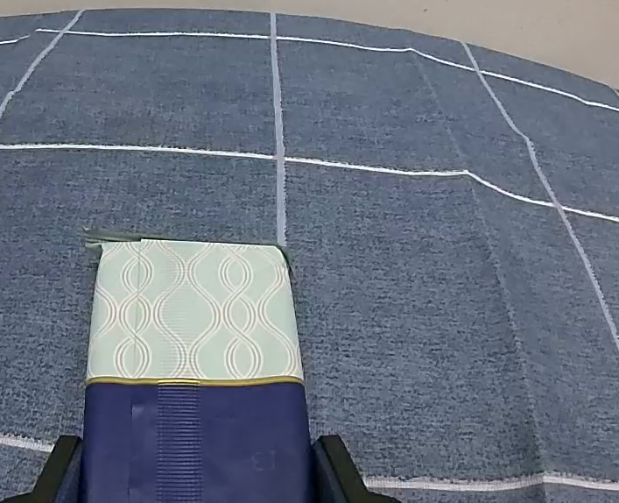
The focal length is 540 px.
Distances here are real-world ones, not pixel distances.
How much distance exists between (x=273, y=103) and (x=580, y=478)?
0.627 ft

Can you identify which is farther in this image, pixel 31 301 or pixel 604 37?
pixel 604 37

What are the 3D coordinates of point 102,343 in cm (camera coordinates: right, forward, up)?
(-4.8, 11.8, -2.1)

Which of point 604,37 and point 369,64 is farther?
point 604,37

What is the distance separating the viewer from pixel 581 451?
0.447ft

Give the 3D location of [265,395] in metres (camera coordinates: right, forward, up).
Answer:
(-0.009, 0.117, -0.032)

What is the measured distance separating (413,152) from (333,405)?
0.128 meters

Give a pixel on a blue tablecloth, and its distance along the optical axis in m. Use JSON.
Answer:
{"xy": [463, 333], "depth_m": 0.160}

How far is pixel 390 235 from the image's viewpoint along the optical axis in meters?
0.186

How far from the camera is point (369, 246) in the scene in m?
0.181

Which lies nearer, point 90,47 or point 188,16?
point 90,47

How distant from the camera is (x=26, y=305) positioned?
0.466 ft

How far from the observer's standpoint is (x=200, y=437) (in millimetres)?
106

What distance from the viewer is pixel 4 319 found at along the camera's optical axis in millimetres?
137

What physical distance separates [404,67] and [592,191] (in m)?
0.121

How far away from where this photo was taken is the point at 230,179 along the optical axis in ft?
0.641

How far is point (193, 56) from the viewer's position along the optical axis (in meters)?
0.267

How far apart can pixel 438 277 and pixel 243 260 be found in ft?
0.222
